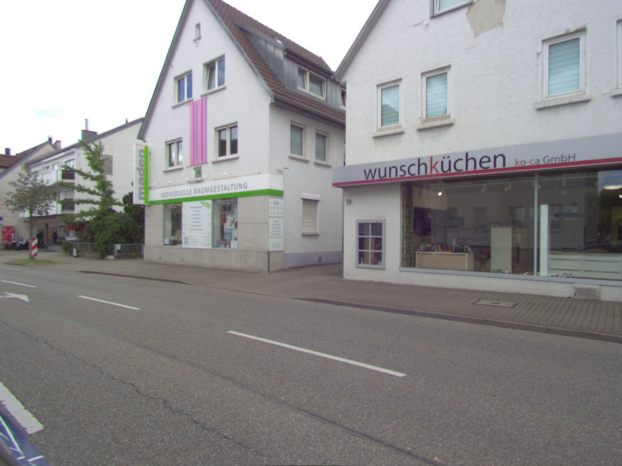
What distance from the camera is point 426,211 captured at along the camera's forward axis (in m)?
14.9

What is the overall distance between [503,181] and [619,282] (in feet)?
12.5

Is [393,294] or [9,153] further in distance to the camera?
[9,153]

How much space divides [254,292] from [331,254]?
7488 millimetres

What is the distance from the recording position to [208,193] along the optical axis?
17.4 m

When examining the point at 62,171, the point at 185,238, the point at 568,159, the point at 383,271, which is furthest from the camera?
the point at 62,171

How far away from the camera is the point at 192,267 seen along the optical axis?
18.0m

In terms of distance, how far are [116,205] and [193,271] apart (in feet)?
65.8

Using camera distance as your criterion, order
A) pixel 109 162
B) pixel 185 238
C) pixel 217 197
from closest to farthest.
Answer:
pixel 217 197 → pixel 185 238 → pixel 109 162

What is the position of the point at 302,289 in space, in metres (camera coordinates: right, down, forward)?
(-0.25, 1.58, 11.25)

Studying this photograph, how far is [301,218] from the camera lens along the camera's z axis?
54.3 feet

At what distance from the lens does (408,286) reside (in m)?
11.0

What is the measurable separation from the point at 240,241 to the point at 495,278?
9898mm

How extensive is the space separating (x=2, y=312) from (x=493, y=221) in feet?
45.0

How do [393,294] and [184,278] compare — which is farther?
[184,278]

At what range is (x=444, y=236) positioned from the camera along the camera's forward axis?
47.4ft

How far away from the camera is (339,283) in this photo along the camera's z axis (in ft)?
39.2

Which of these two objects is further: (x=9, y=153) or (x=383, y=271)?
(x=9, y=153)

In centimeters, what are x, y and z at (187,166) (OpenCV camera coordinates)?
(-592, -310, 1863)

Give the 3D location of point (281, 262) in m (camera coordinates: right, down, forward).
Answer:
(-1.16, 1.14, 15.47)

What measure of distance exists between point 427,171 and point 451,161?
0.71 metres

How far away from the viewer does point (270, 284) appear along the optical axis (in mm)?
12257

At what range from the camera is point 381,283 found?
11.7m
